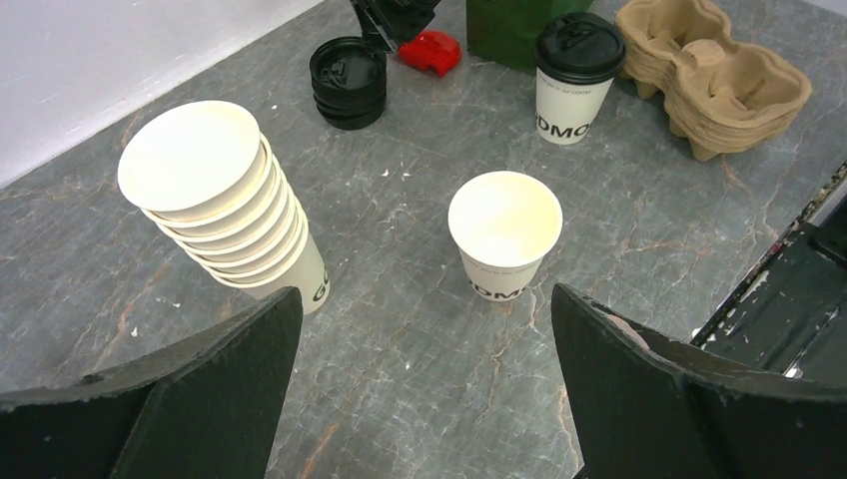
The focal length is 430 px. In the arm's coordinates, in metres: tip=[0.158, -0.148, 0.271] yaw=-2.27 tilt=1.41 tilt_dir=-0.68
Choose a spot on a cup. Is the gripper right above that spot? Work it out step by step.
Cup: pixel (503, 215)
Where the gripper would land: (457, 413)
Gap right in the picture ≈ 0.048 m
Gap up in the picture ≈ 0.143 m
Picture right, in the arm's axes = (cos(yaw), sin(yaw)) = (cos(-2.27), sin(-2.27)) = (-0.644, -0.765)
Picture up, in the arm's axes = (-sin(yaw), cos(yaw)) = (0.765, -0.644)
Move = gap right · picture right + gap up · picture up = 0.048 · (-0.644, -0.765) + 0.143 · (0.765, -0.644) = (0.078, -0.129) m
Target = tip + move = (0.158, -0.148) + (0.078, -0.129) = (0.236, -0.277) m
Length of the move = √(0.078² + (-0.129)²) = 0.151 m
Lined up (within 0.02 m)? 0.151 ≥ 0.02, so no
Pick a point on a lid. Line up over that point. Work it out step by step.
Lid: pixel (580, 49)
Where the gripper would land: (457, 413)
Gap right in the picture ≈ 0.136 m
Gap up in the picture ≈ 0.310 m
Picture right, in the arm's axes = (cos(yaw), sin(yaw)) = (cos(-2.27), sin(-2.27)) = (-0.644, -0.765)
Picture up, in the arm's axes = (-sin(yaw), cos(yaw)) = (0.765, -0.644)
Move = gap right · picture right + gap up · picture up = 0.136 · (-0.644, -0.765) + 0.310 · (0.765, -0.644) = (0.150, -0.304) m
Target = tip + move = (0.158, -0.148) + (0.150, -0.304) = (0.308, -0.452) m
Length of the move = √(0.150² + (-0.304)²) = 0.339 m
Already lined up (within 0.02 m)? 0.339 ≥ 0.02, so no
